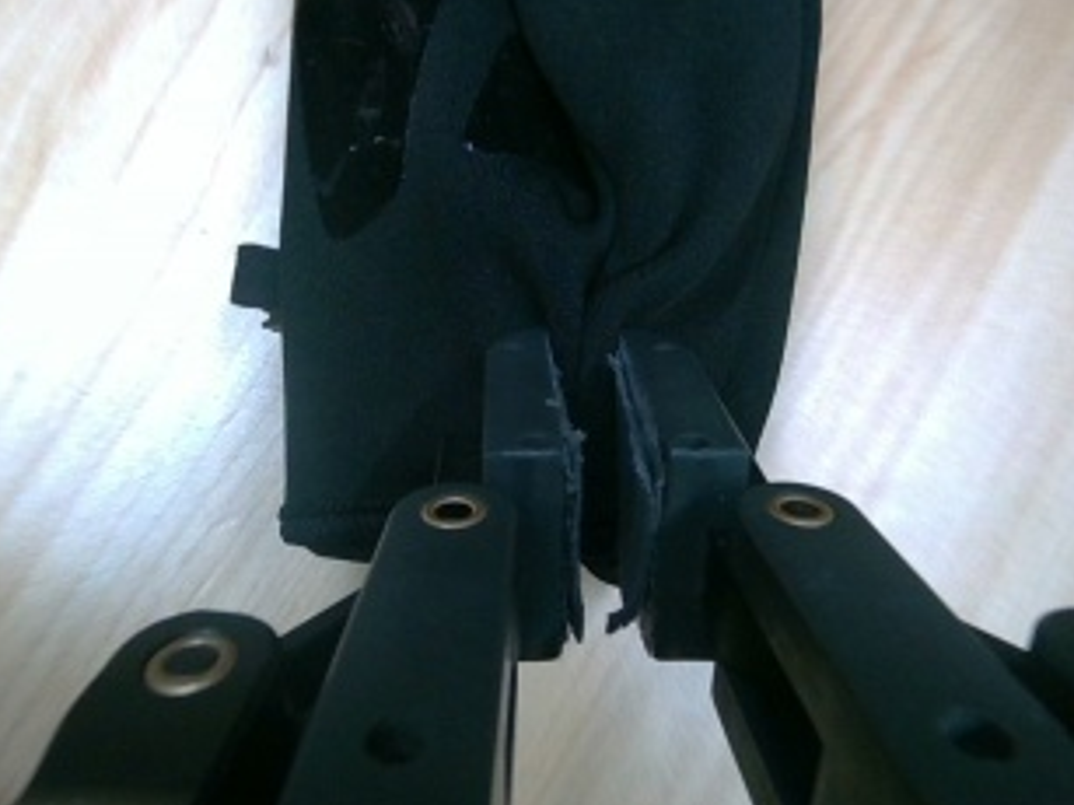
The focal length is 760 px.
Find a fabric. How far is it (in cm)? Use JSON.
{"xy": [550, 155], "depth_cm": 9.8}
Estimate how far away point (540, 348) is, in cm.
9.4
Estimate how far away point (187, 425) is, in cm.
14.0
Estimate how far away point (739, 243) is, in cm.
10.7
